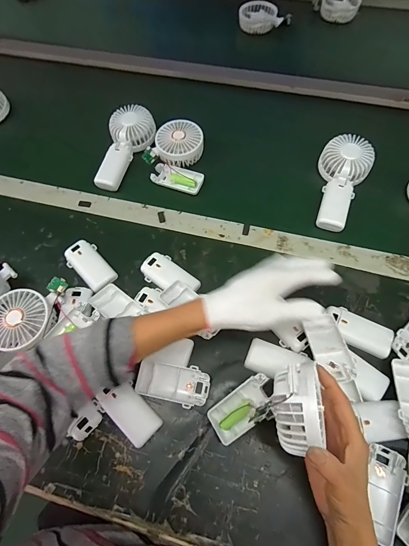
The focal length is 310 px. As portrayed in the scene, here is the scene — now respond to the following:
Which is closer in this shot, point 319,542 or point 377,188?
point 319,542

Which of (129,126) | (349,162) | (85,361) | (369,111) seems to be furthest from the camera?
(369,111)

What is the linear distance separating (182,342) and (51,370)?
0.170 m

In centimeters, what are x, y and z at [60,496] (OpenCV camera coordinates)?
(-17.4, 27.1, 36.4)

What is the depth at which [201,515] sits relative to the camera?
34.7 centimetres

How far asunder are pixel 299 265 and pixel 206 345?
0.169 meters

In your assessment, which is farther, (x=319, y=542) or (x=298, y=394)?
(x=319, y=542)

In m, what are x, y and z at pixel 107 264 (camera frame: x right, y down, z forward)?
(-0.156, -0.012, 0.498)

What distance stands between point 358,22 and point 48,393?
1083 mm

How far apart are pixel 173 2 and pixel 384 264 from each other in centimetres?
101.6

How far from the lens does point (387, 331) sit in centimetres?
42.5

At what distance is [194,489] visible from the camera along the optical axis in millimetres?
357

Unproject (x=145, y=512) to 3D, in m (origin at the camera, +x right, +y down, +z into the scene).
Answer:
(-0.069, 0.279, 0.348)

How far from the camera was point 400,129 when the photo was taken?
2.214 feet

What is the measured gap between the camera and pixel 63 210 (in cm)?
54.5

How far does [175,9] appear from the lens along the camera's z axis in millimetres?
985

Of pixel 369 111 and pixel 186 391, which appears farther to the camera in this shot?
pixel 369 111

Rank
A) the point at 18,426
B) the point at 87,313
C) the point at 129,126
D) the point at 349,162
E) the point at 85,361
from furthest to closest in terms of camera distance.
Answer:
the point at 129,126
the point at 349,162
the point at 87,313
the point at 85,361
the point at 18,426

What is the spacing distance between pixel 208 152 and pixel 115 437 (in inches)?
26.75

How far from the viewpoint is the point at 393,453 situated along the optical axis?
359 mm

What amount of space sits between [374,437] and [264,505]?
0.499ft

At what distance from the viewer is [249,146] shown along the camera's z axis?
31.99 inches

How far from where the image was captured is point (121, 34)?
1.060 metres
